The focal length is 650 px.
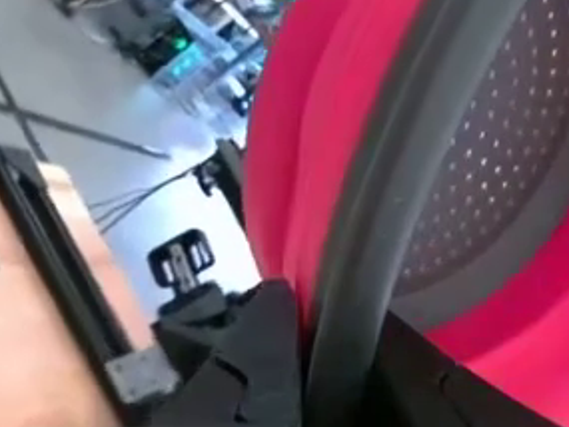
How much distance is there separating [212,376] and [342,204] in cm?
2.5

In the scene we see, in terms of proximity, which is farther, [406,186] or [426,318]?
[426,318]

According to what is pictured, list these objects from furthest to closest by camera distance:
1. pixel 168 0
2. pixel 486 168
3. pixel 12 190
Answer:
pixel 168 0
pixel 12 190
pixel 486 168

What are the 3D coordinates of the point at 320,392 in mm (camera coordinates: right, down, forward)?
(4, 22, 81)

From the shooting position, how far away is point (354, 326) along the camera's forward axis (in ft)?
0.256

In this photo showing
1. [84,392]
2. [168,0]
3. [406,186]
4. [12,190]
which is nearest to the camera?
[406,186]

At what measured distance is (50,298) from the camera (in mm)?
753

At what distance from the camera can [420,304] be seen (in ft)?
0.546

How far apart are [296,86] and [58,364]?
0.649m

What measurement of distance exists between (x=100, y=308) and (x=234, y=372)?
771 mm

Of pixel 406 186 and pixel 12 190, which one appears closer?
pixel 406 186

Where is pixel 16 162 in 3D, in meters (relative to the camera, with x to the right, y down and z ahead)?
(-0.348, -0.066, 0.819)

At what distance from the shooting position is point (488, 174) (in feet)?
0.532

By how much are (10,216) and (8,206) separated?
0.013 m

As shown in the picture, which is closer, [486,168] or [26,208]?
[486,168]

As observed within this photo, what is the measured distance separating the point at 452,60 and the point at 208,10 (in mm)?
4336

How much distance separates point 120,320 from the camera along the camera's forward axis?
869 millimetres

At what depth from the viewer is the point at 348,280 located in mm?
77

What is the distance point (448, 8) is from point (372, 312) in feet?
0.116

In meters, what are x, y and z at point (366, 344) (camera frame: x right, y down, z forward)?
(0.010, 0.016, 0.078)

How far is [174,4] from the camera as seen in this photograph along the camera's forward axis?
411.2 centimetres

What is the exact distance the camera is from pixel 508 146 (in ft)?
0.530

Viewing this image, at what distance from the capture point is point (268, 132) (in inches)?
5.30
